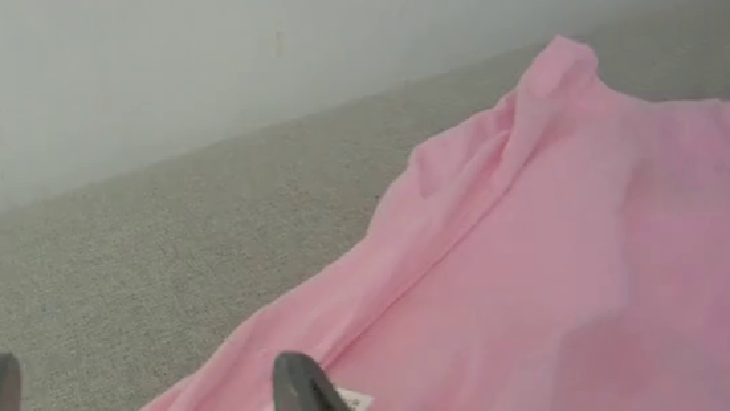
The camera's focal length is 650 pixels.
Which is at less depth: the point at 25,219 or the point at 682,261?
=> The point at 682,261.
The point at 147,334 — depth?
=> Approx. 24.8 centimetres.
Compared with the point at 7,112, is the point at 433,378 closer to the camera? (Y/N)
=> Y.
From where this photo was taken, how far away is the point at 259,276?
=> Approx. 27.8 centimetres.
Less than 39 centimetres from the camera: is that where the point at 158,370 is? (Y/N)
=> Y.
